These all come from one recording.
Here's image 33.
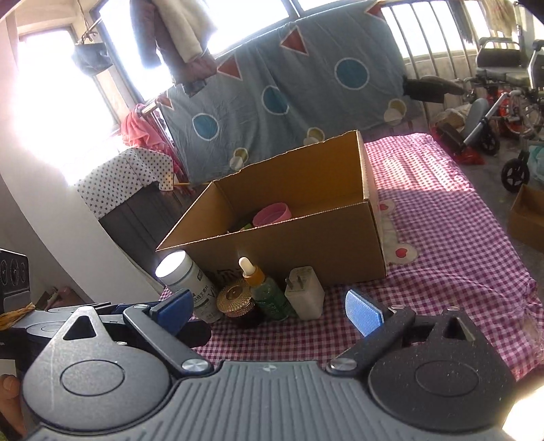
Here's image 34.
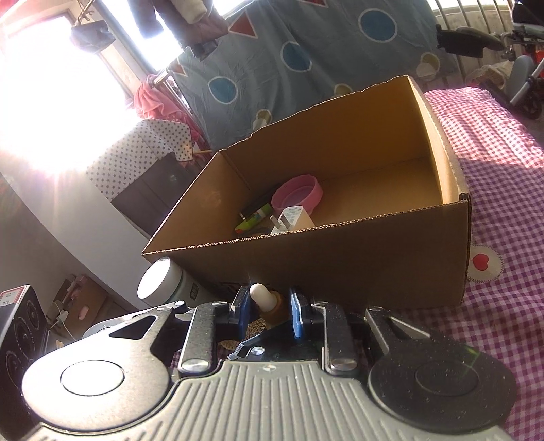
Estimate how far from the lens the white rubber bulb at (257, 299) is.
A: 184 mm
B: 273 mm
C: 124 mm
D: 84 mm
C
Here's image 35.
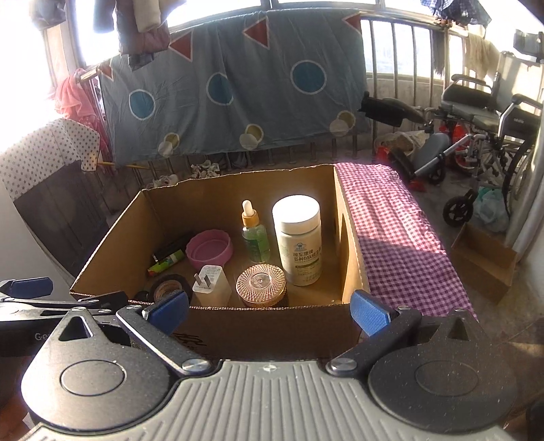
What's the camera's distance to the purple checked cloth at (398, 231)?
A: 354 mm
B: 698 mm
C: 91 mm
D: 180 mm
A
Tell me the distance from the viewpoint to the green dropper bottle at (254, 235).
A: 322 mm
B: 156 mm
A
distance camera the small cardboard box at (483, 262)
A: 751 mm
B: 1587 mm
A
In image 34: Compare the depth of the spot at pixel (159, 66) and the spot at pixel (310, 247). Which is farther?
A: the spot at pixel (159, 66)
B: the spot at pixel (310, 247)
A
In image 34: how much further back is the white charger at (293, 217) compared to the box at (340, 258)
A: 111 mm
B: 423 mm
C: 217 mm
A
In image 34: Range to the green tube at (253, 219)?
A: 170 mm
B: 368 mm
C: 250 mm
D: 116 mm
B
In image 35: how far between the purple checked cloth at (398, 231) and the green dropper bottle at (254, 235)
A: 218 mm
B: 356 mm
A
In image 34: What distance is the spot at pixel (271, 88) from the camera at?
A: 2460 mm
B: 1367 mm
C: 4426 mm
B
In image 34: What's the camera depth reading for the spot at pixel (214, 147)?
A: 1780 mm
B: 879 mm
A
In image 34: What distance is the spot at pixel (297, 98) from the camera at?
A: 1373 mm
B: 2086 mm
A
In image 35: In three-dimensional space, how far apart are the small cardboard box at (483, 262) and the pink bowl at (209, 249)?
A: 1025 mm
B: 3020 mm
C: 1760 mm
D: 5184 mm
A
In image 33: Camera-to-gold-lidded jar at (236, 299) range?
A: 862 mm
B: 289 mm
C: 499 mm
B
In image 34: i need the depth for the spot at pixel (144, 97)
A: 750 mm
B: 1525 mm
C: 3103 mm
B
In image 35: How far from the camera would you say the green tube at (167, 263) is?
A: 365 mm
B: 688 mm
A
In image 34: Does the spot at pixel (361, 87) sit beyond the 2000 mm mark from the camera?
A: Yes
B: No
B
